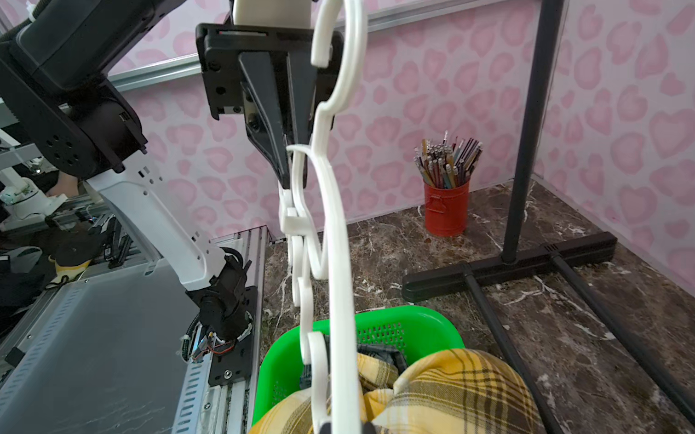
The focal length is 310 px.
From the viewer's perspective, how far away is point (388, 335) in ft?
1.447

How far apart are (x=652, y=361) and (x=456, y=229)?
1.173ft

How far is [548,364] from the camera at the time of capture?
43.7 centimetres

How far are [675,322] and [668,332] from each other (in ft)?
0.075

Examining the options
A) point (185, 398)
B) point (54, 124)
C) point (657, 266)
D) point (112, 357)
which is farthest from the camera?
point (112, 357)

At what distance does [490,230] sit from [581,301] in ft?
0.708

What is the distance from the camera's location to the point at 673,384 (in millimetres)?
369

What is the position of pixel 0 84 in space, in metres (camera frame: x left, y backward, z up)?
(0.337, -0.303, 0.119)

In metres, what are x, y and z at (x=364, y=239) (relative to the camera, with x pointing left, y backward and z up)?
(-0.040, -0.728, -0.051)

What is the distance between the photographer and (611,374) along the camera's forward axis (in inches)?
16.29

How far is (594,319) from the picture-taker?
479 millimetres

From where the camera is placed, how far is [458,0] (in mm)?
630

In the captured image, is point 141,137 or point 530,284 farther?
point 530,284

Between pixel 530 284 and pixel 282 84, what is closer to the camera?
pixel 282 84

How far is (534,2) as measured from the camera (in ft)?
2.225

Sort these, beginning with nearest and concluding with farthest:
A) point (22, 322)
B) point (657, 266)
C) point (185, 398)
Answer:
point (185, 398)
point (657, 266)
point (22, 322)

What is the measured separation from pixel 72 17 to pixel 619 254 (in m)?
0.826

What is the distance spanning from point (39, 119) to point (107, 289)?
56.7cm

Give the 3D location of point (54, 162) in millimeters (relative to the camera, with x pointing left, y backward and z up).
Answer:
(329, -346, 56)

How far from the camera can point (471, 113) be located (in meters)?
0.783

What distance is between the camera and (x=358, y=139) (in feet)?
2.518

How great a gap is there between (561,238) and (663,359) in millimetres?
253
